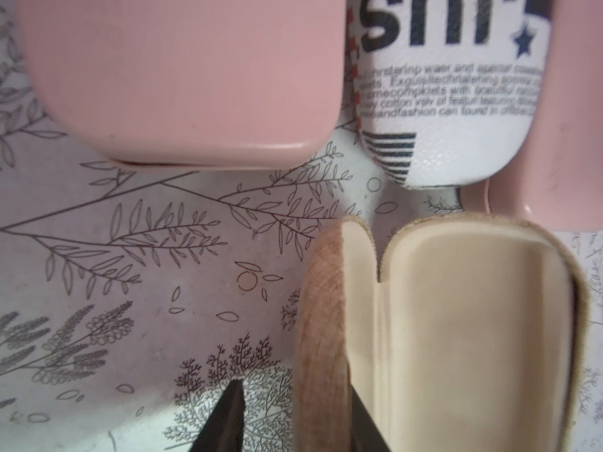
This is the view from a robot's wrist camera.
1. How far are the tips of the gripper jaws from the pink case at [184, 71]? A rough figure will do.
9 centimeters
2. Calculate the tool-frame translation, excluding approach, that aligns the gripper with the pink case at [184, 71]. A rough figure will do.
left by 2 centimeters, then up by 9 centimeters
